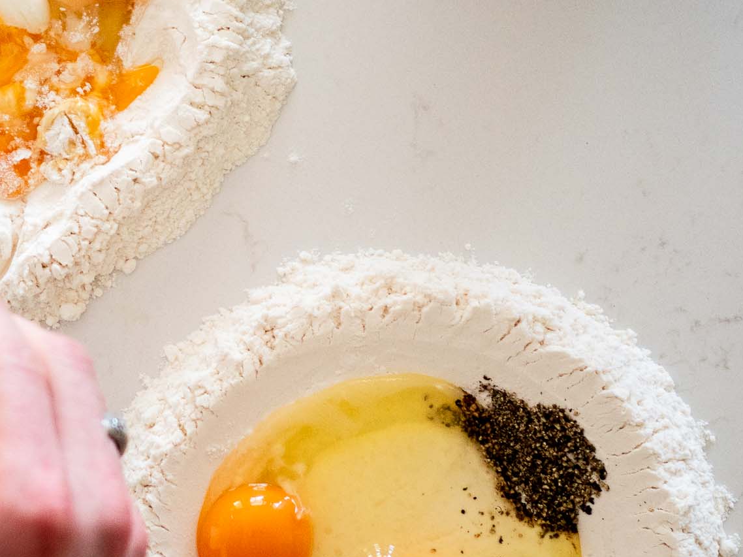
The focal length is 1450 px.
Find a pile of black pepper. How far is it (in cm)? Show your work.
Location: (533, 456)
Opposite edges: (468, 394), (588, 512)
Span in the image = sqrt((588 - 468)^2 + (512 - 394)^2) = 168 px
Real span: about 5.3 cm
Depth = focal length * real span / span in the image = 1450 * 5.3 / 168 = 45.7 cm
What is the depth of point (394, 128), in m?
0.49
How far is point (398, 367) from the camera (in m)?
0.47
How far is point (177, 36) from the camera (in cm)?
47.6
